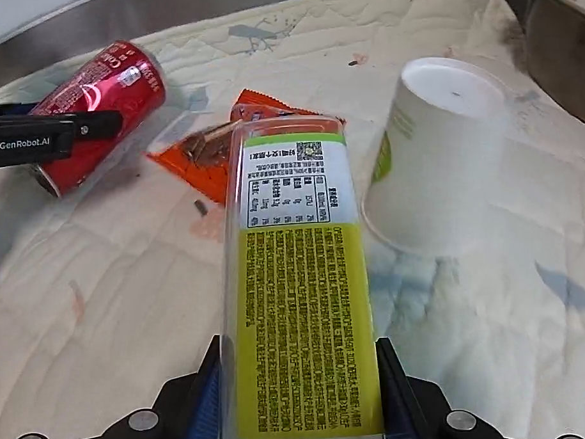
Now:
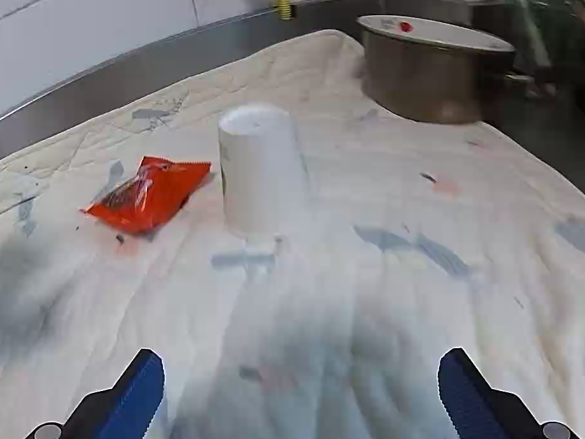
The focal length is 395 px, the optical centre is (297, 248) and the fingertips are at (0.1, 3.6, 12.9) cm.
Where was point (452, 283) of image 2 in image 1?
out of view
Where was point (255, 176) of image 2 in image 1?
[440, 167]
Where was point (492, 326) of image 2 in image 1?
out of view
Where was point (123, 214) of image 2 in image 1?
[213, 173]
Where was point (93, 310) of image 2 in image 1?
[155, 323]
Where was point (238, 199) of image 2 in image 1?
[403, 192]
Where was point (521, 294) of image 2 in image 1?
out of view
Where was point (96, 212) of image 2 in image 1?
[169, 161]
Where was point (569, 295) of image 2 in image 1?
out of view
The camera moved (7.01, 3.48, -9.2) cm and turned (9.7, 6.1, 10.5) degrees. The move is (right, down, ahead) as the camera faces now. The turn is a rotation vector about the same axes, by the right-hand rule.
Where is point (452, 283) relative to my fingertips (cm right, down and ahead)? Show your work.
Match in image 1: out of view, so can't triangulate
Depth by eye ≈ 24.1 cm
Right of the camera ≈ 10.0 cm
Down from the camera ≈ 2.3 cm
From the fingertips = (right, down, depth) − fingertips = (10.0, 2.3, 24.1) − (0.1, 3.6, 12.9) = (9.9, -1.3, 11.2) cm
Between the fingers? no
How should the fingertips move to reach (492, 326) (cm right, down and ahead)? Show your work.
Match in image 1: out of view, so can't triangulate
Depth by eye ≈ 21.2 cm
Right of the camera ≈ 11.7 cm
Down from the camera ≈ 4.7 cm
From the fingertips = (right, down, depth) − fingertips = (11.7, 4.7, 21.2) − (0.1, 3.6, 12.9) = (11.6, 1.1, 8.3) cm
Between the fingers? no
